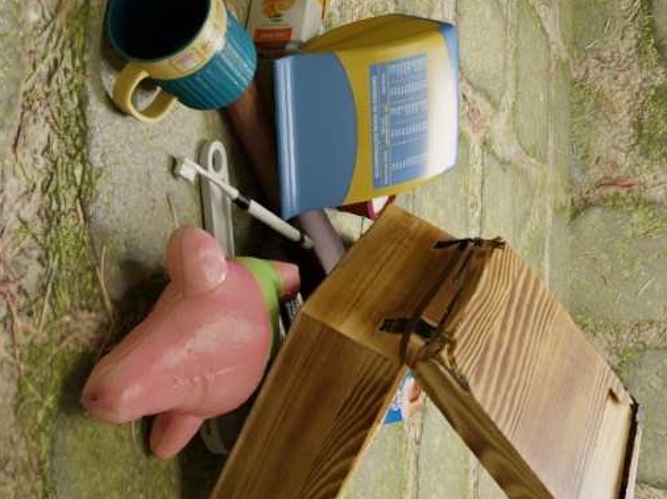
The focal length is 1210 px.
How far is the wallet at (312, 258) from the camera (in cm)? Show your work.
Edge pixels: (291, 219), (320, 286)
Actual size ≈ 7.1 cm
Size in the image = √((320 − 291)² + (286 − 219)²) = 73 px
Distance from the camera = focal length × actual size ÷ size in the image = 1210 × 7.1 ÷ 73 = 117.7 cm
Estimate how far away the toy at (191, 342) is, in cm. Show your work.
Edge pixels: (276, 260), (160, 459)
Actual size ≈ 17.5 cm
Size in the image = √((276 − 160)² + (459 − 260)²) = 230 px
Distance from the camera = focal length × actual size ÷ size in the image = 1210 × 17.5 ÷ 230 = 92.1 cm
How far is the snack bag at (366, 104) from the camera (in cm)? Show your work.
Edge pixels: (366, 18), (366, 201)
Actual size ≈ 17.4 cm
Size in the image = 201 − 18 = 183 px
Distance from the camera = focal length × actual size ÷ size in the image = 1210 × 17.4 ÷ 183 = 115.0 cm
